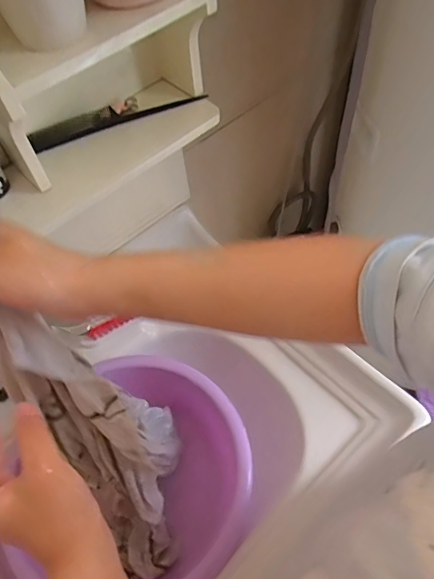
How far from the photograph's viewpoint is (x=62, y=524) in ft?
0.890

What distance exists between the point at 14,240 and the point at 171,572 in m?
0.505

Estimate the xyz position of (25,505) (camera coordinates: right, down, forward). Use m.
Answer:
(-0.112, 0.127, 0.267)

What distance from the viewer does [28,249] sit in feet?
0.896

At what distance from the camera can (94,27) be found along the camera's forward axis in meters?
0.399

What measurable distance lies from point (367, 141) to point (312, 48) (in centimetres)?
20.6

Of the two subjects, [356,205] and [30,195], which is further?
[356,205]

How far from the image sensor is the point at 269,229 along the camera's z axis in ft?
3.190

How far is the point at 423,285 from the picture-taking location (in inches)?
10.00

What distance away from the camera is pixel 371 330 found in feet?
0.956

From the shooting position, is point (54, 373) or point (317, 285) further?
point (54, 373)

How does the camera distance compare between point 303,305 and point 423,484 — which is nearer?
point 423,484

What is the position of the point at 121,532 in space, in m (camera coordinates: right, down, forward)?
(-0.130, 0.329, 0.617)

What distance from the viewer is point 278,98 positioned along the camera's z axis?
2.603 ft

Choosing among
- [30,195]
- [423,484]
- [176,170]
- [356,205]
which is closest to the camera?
[423,484]

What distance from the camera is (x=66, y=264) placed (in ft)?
0.910

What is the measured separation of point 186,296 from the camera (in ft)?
0.943

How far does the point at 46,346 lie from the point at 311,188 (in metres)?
0.811

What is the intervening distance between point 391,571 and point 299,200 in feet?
2.872

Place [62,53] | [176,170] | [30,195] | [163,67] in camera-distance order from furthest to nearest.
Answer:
[176,170] → [163,67] → [30,195] → [62,53]

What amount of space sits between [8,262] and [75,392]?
0.461 feet

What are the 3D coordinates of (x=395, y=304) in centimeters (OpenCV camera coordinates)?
(10.7, 0.9, 27.4)

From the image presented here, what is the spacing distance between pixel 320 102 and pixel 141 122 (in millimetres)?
446
